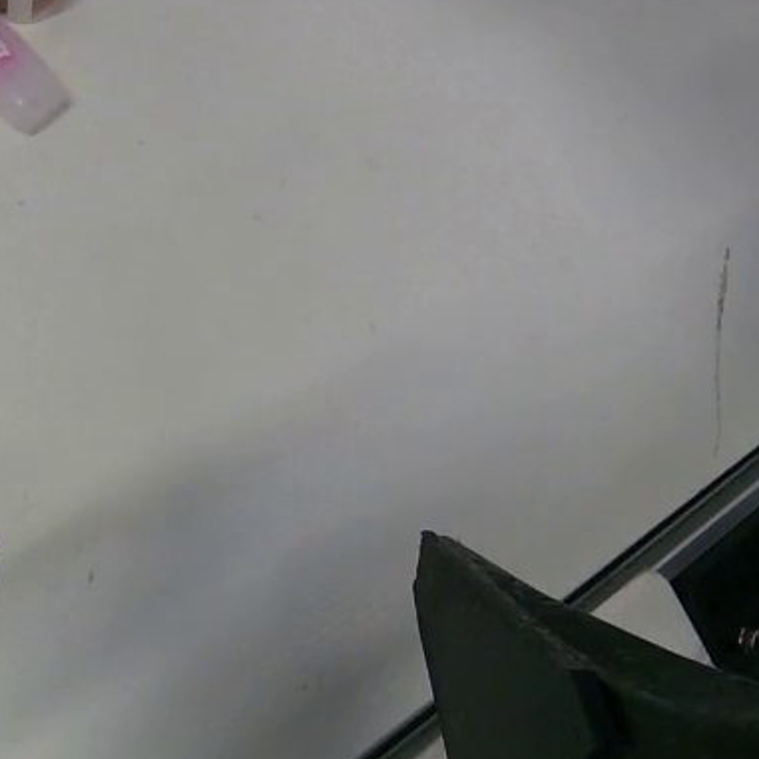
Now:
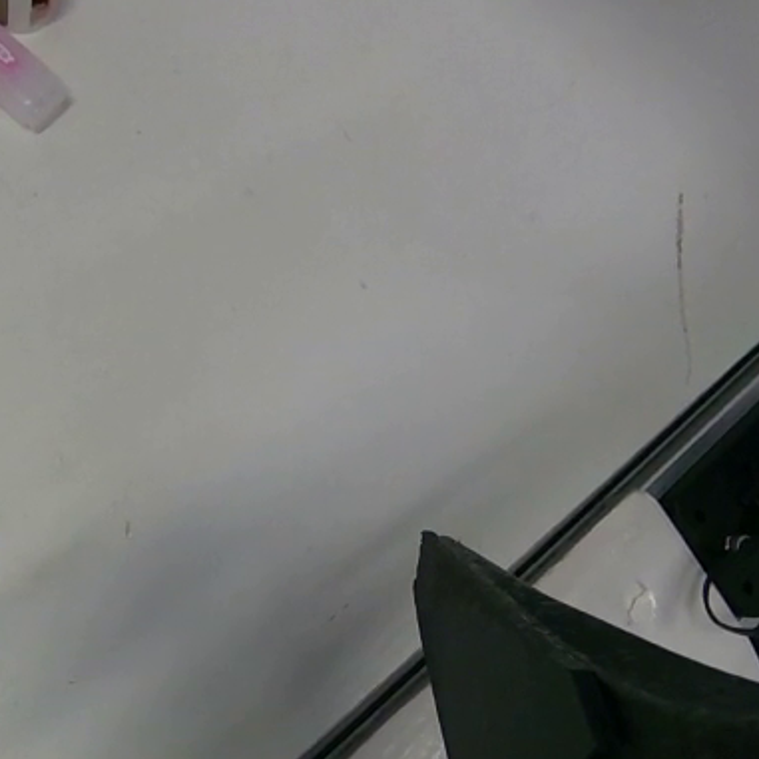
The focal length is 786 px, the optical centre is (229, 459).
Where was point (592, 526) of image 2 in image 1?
[595, 606]
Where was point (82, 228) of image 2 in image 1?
[70, 244]
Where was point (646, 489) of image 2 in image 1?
[658, 569]
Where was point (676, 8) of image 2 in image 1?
[741, 46]
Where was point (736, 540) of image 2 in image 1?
[751, 634]
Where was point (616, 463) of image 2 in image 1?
[628, 538]
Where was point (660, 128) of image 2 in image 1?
[711, 176]
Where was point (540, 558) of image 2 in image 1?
hidden
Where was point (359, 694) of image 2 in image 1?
out of view
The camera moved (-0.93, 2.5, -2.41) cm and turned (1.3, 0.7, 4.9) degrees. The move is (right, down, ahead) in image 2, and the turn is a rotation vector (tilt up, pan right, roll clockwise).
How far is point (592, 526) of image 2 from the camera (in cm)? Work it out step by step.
Match in image 1: (595, 606)
Lens distortion: small
With the camera's turn undone = (595, 606) rotated by (-1.3, -0.7, -4.9) degrees = (597, 592)
Shift in y = 592 − 526 = 66 px
Pixels from centre = 592 − 459 = 133 px
Depth = (focal length × move down − pixels from centre × move ahead) / shift = (786 × 2.5 − 133 × (-2.41)) / 66 = (1965 − (-320.53)) / 66 = 2285.53 / 66 = 34.6 cm
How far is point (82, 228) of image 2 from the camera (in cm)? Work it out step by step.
Match in image 1: (70, 244)
Lens distortion: small
With the camera's turn undone = (70, 244) rotated by (-1.3, -0.7, -4.9) degrees = (44, 277)
Shift in y = 277 − 228 = 49 px
Pixels from centre = 277 − 459 = -182 px
Depth = (focal length × move down − pixels from centre × move ahead) / shift = (786 × 2.5 − (-182) × (-2.41)) / 49 = (1965 − 438.62) / 49 = 1526.38 / 49 = 31.2 cm
